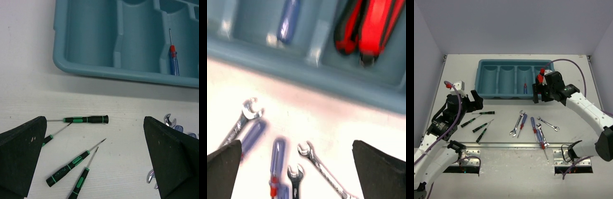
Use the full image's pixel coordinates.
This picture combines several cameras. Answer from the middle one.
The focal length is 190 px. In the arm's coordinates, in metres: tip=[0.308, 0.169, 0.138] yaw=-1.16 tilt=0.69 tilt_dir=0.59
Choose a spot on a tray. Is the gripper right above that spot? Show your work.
Tray: pixel (401, 98)
Going straight down, the gripper lands at: (310, 115)
Offset right in the picture ≈ 0.100 m
Offset up in the picture ≈ 0.034 m
Picture right, in the arm's axes = (cos(yaw), sin(yaw)) = (cos(-1.16), sin(-1.16)) = (0.399, -0.917)
Picture up, in the arm's axes = (-sin(yaw), cos(yaw)) = (0.917, 0.399)
Move = offset right × picture right + offset up × picture up = 0.100 × (0.399, -0.917) + 0.034 × (0.917, 0.399) = (0.071, -0.078) m
New position = tip + move = (0.308, 0.169) + (0.071, -0.078) = (0.379, 0.091) m
Distance to move = √(0.071² + (-0.078)²) = 0.105 m
Lined up (within 0.02 m)? 0.105 ≥ 0.02, so no
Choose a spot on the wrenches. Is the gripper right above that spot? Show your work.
Wrenches: pixel (327, 175)
Going straight down, the gripper lands at: (310, 115)
Offset right in the picture ≈ 0.029 m
Offset up in the picture ≈ -0.102 m
Picture right, in the arm's axes = (cos(yaw), sin(yaw)) = (cos(-1.16), sin(-1.16)) = (0.399, -0.917)
Picture up, in the arm's axes = (-sin(yaw), cos(yaw)) = (0.917, 0.399)
Move = offset right × picture right + offset up × picture up = 0.029 × (0.399, -0.917) + (-0.102) × (0.917, 0.399) = (-0.082, -0.067) m
New position = tip + move = (0.308, 0.169) + (-0.082, -0.067) = (0.226, 0.102) m
Distance to move = √((-0.082)² + (-0.067)²) = 0.106 m
Lined up (within 0.02 m)? 0.106 ≥ 0.02, so no
